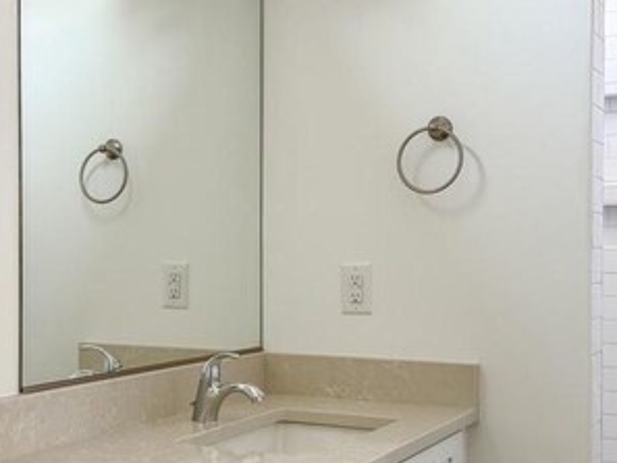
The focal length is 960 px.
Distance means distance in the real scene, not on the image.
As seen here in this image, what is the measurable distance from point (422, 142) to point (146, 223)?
675mm

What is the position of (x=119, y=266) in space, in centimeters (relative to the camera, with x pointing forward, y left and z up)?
(200, 40, -7)

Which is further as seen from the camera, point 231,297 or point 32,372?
point 231,297

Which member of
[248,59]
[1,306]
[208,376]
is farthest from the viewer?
[248,59]

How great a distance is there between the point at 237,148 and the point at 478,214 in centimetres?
62

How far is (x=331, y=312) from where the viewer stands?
2.36m

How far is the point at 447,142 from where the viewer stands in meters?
2.25

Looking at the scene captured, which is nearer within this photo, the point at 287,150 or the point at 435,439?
the point at 435,439

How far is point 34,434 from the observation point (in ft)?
5.43

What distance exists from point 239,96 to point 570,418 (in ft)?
3.60

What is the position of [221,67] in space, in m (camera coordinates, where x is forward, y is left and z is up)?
(2.35, 0.21, 0.39)

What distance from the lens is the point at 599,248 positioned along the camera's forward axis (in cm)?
218

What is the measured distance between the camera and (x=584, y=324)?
82.0 inches

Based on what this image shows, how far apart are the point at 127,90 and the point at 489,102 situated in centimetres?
81

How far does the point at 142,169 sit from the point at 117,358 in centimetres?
43

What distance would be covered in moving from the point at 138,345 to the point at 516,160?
0.93 metres

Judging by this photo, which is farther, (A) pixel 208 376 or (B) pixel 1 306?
(A) pixel 208 376

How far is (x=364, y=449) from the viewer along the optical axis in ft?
5.52

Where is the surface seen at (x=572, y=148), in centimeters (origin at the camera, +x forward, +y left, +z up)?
(212, -57, 18)

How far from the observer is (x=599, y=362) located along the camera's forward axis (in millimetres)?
2185

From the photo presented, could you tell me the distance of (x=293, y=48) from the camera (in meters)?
2.45

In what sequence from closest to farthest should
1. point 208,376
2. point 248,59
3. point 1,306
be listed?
point 1,306 < point 208,376 < point 248,59

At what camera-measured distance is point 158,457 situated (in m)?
1.61
